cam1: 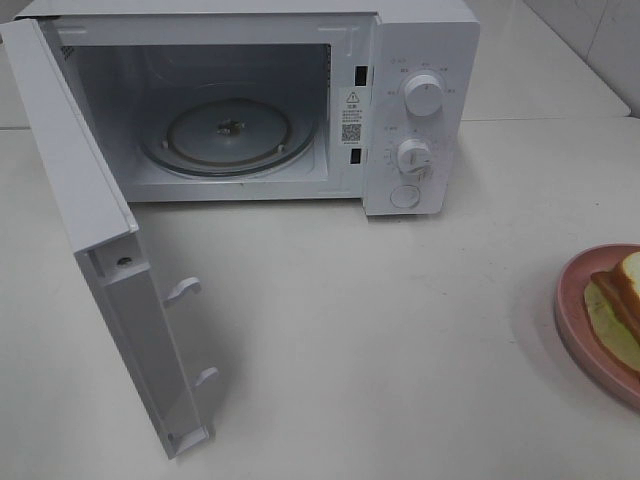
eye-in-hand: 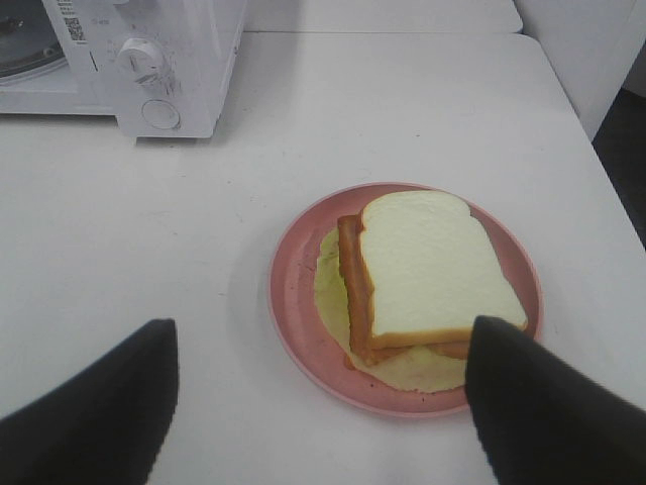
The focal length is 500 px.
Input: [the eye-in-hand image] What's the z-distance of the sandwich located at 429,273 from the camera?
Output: approximately 36.6 centimetres
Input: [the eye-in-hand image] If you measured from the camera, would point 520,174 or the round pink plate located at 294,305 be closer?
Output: the round pink plate located at 294,305
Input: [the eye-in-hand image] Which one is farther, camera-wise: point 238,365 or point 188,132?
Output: point 188,132
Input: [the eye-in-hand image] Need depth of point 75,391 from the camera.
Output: approximately 8.4 centimetres
